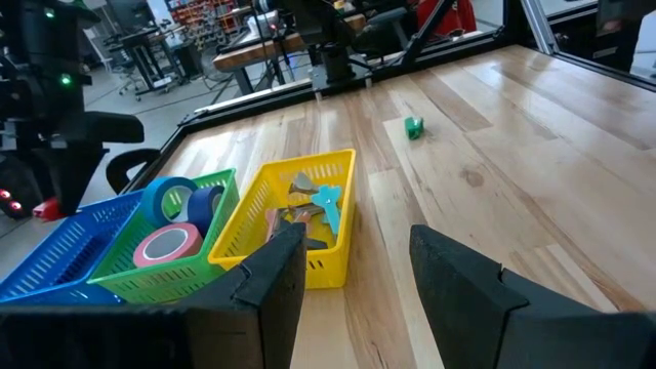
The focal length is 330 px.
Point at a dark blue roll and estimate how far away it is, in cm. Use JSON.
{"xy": [206, 196], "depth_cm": 35.4}
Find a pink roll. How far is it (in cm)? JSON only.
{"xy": [174, 242], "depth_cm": 32.0}
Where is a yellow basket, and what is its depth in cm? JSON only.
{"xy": [329, 168], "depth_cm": 37.8}
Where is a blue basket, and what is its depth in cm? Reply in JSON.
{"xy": [69, 247], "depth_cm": 39.7}
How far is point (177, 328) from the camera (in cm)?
3.5
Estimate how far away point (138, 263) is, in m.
0.300
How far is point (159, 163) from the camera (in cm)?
62.2
